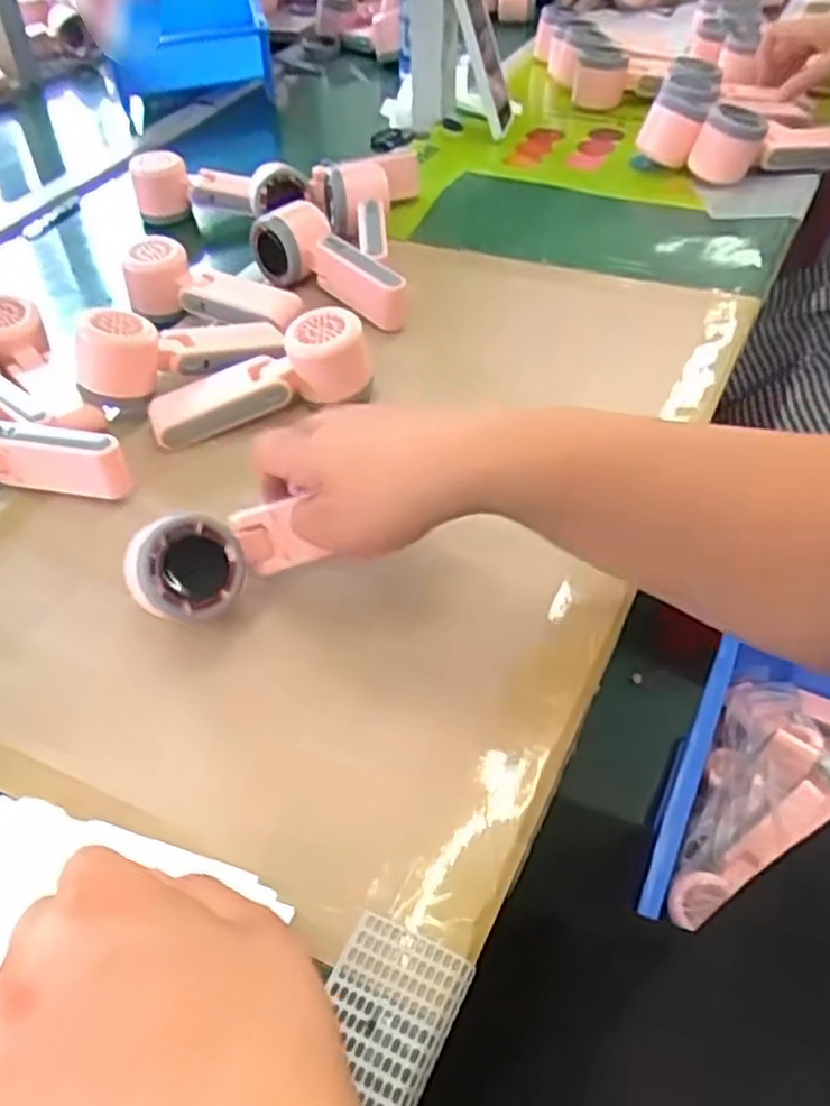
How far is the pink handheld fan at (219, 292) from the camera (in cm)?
67.2
